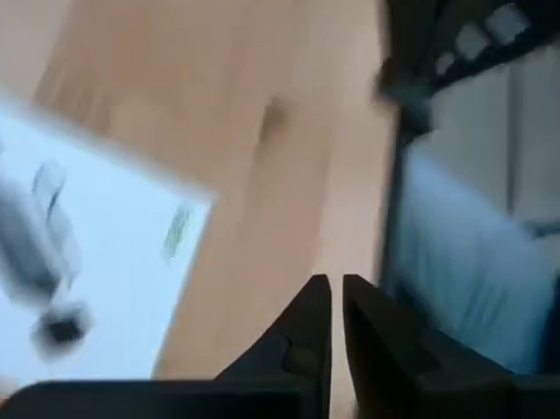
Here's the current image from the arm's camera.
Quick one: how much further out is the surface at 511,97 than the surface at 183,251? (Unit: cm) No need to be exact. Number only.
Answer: 196
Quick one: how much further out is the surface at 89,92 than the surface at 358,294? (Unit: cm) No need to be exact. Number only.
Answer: 7
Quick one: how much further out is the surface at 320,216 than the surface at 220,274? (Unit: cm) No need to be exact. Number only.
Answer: 4
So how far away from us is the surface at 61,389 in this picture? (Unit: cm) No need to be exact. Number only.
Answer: 4
